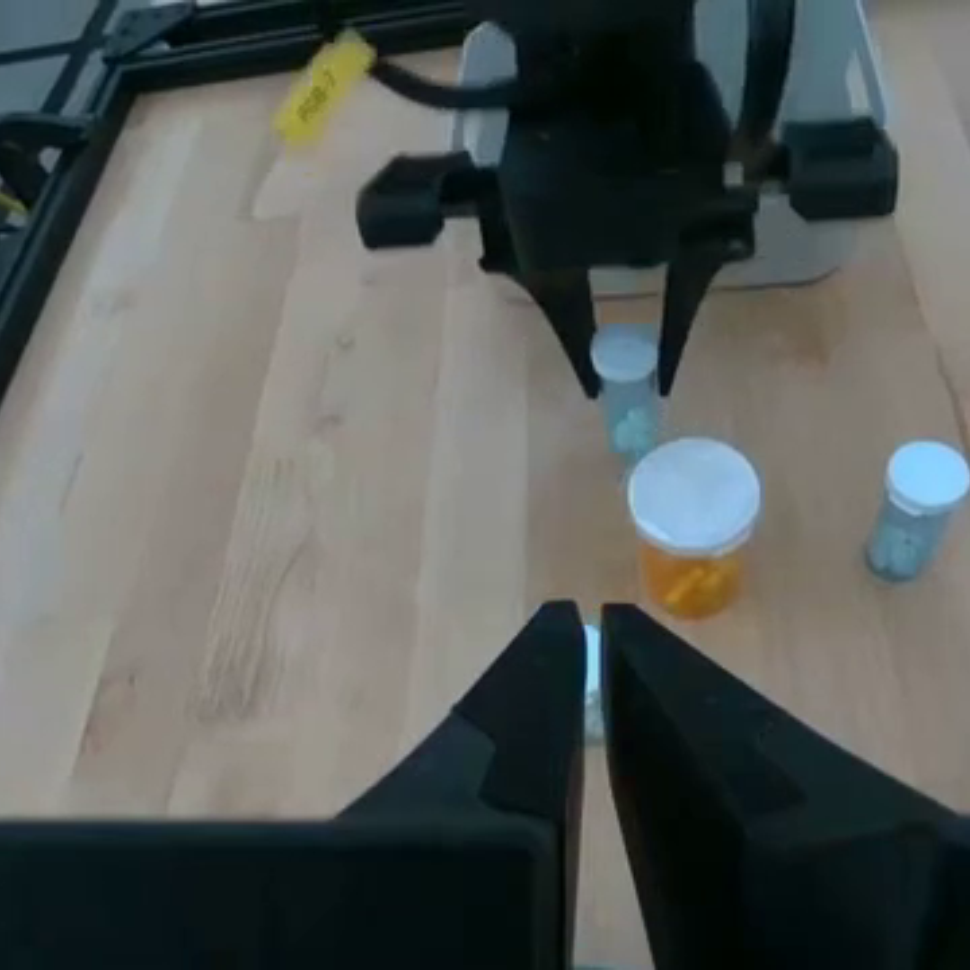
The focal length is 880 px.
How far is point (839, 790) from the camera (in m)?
0.061
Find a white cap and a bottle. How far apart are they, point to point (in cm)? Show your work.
White cap: pixel (696, 497), depth ≈ 30.0 cm
Bottle: pixel (928, 480), depth ≈ 29.4 cm
Gap in the image plane ≈ 7.7 cm
Depth gap = 30.0 - 29.4 = 0.6 cm
Straight-line distance = √(gap in the image plane² + depth gap²) = √(7.7² + 0.6²) = 7.7 cm
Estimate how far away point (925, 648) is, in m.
0.325
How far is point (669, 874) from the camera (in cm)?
7.6
